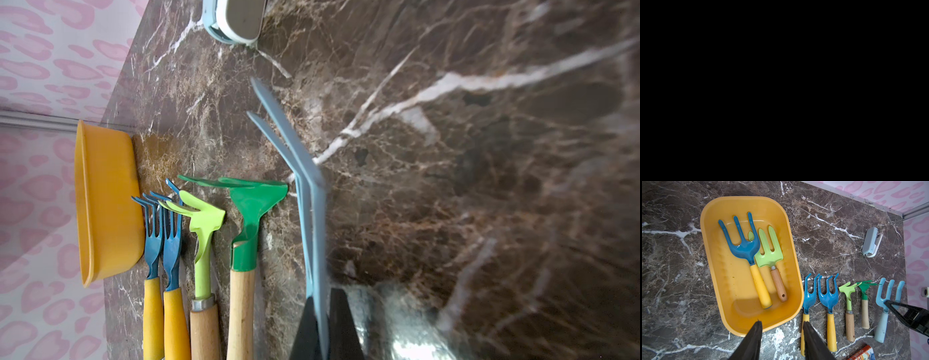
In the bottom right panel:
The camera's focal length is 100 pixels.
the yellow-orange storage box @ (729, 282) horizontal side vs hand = left
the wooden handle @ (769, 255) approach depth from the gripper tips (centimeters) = 18
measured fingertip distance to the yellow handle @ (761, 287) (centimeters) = 15
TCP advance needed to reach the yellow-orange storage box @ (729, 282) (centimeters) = 13
